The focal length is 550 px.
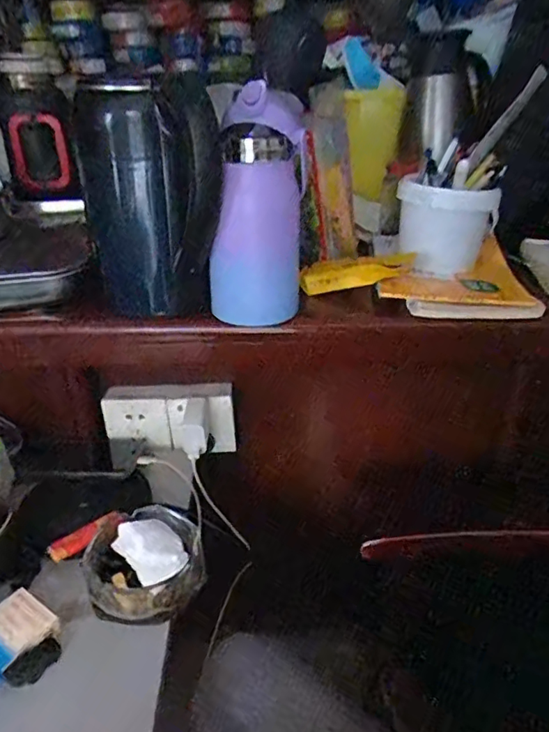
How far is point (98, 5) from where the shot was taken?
2.379 metres

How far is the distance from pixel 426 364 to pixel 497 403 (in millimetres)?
111

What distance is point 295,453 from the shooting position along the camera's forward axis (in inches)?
30.58

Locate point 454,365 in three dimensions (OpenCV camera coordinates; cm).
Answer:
(20.9, 0.0, 63.3)

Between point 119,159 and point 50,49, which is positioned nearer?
point 119,159

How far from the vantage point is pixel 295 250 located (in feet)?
1.983

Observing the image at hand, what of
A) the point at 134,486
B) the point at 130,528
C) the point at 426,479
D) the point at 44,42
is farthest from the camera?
the point at 44,42

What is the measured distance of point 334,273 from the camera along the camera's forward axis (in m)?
0.649

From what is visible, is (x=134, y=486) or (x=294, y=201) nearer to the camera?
(x=294, y=201)

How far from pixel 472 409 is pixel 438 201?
25.7 cm

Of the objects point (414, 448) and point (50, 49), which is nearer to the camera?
point (414, 448)

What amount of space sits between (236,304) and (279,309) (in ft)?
0.159

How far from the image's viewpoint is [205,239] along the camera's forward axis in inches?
22.60

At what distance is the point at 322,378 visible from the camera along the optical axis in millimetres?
692

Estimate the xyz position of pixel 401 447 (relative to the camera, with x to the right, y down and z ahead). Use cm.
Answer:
(16.9, 10.9, 72.3)

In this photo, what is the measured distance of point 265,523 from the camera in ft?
2.643

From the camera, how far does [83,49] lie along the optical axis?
8.118 feet

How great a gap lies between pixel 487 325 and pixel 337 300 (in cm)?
16.9

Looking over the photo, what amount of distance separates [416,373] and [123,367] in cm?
39.3

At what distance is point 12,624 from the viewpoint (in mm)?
486

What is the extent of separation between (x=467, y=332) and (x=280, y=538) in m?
0.413

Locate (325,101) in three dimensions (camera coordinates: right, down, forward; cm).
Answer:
(10.3, -53.7, 110.6)

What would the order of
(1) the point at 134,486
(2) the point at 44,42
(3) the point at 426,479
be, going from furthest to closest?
1. (2) the point at 44,42
2. (3) the point at 426,479
3. (1) the point at 134,486
